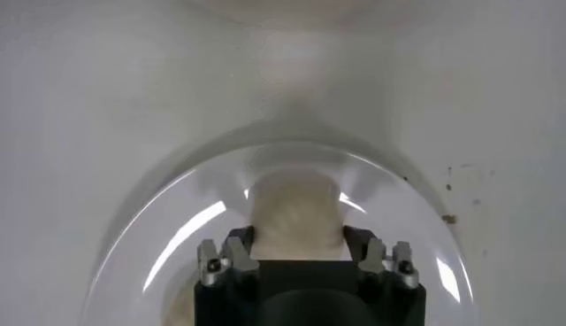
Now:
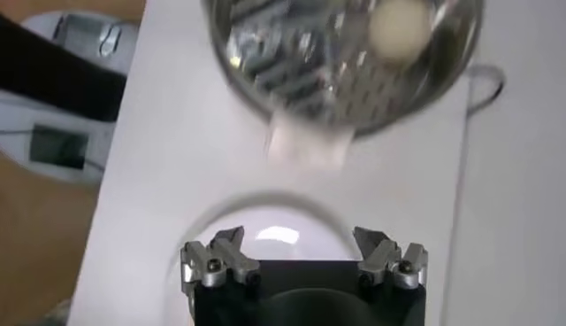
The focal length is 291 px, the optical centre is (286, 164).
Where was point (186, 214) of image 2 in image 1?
[97, 215]
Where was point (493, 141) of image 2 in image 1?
out of view
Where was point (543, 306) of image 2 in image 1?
out of view
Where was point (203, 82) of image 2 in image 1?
out of view
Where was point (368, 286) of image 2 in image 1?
on the gripper
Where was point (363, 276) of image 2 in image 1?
on the gripper
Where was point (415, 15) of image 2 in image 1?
out of view
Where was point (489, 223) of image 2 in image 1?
out of view
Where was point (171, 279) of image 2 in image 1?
out of view
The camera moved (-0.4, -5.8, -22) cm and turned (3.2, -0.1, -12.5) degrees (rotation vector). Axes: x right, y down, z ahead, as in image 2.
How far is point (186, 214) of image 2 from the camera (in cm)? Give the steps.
Same point in image 1: (97, 215)
Lens distortion: small
Corrected for the turn = (97, 215) rotated by (-3.2, 0.1, 12.5) degrees = (88, 189)
Parallax in x = 88 - 186 = -98 px
Pixels from centre = 88 - 286 = -198 px
Depth = (focal length * move right - pixels from centre * move ahead) / parallax = (291 * (-0.4) - (-198) * (-22)) / (-98) = (-116.4 - 4356) / (-98) = -4472.4 / (-98) = 45.6 cm
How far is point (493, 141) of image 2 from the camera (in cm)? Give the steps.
Same point in image 1: out of view, so can't triangulate
Depth by eye ~ 51.0 cm
